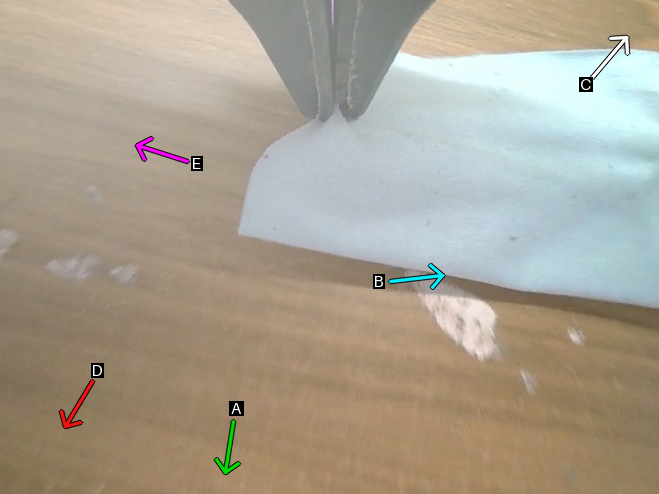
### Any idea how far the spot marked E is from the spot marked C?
approx. 14.5 centimetres

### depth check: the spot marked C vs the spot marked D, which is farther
the spot marked C

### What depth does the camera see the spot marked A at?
approx. 9.7 centimetres

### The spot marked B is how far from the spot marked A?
approx. 6.6 centimetres

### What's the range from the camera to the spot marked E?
approx. 10.8 centimetres

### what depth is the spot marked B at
approx. 11.3 centimetres

